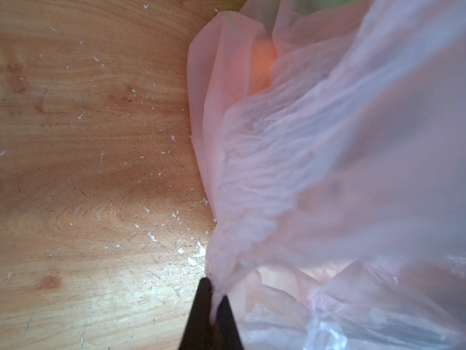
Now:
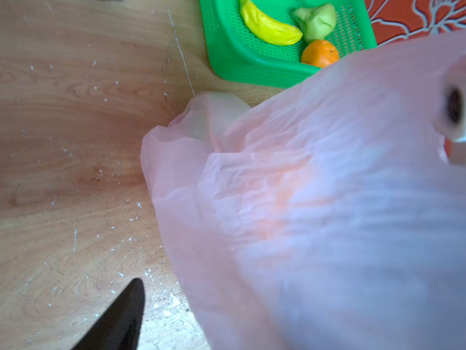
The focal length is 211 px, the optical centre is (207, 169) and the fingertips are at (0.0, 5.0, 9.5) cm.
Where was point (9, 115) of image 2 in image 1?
[39, 8]
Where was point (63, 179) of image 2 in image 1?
[92, 92]
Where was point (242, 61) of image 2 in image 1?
out of view
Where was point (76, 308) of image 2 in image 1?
[98, 233]
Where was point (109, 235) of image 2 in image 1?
[137, 164]
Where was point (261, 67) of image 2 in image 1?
out of view
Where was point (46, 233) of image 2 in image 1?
[71, 148]
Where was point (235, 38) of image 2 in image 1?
out of view
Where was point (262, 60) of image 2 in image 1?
out of view
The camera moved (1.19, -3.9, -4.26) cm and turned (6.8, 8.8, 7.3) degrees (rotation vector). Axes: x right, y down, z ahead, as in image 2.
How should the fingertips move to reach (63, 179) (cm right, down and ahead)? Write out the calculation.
Match in image 1: (92, 92)
Lens distortion: small, but non-square pixels can throw off triangulation
Depth ≈ 22.8 cm
Right of the camera ≈ -15.7 cm
Down from the camera ≈ 1.0 cm
Offset = (right, down, depth) - fingertips = (-15.7, 1.0, 22.8) - (0.0, 5.0, 9.5) = (-15.7, -4.0, 13.3) cm
Is that point where the fingertips would close? no
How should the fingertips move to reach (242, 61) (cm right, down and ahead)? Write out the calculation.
Match in image 1: out of view, so can't triangulate
Depth ≈ 28.2 cm
Right of the camera ≈ 4.6 cm
Down from the camera ≈ -13.6 cm
Offset = (right, down, depth) - fingertips = (4.6, -13.6, 28.2) - (0.0, 5.0, 9.5) = (4.6, -18.6, 18.7) cm
Is that point where the fingertips would close? no
